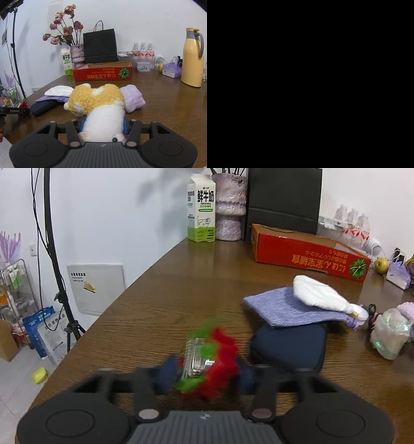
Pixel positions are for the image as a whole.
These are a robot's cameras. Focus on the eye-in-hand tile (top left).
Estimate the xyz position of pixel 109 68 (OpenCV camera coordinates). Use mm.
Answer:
(27, -124, 473)

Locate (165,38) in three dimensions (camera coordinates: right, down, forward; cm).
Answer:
(52.2, -46.5, 59.8)

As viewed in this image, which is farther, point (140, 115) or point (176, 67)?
point (176, 67)

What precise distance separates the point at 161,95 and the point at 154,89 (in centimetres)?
5.5

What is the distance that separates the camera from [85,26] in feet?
2.278

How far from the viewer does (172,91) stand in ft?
1.058

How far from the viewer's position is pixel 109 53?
660mm

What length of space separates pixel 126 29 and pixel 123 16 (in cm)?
12.3

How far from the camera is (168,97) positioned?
0.286 m

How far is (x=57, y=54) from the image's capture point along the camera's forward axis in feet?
2.812

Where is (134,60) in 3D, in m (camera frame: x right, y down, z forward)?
(0.236, -0.256, 0.689)

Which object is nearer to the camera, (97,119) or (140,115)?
(97,119)

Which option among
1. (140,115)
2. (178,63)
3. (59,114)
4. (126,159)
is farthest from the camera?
(178,63)

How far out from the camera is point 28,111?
247mm

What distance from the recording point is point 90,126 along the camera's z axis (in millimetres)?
98

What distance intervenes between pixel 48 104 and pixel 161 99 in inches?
14.69

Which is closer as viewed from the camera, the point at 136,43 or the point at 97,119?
the point at 97,119

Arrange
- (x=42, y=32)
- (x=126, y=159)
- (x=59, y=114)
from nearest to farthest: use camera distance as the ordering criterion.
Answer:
(x=126, y=159), (x=59, y=114), (x=42, y=32)

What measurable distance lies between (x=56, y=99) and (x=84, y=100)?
0.191m

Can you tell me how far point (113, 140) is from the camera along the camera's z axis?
0.283 feet

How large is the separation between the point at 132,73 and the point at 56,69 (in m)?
0.795

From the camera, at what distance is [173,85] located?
14.68 inches

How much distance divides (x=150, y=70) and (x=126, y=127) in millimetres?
695
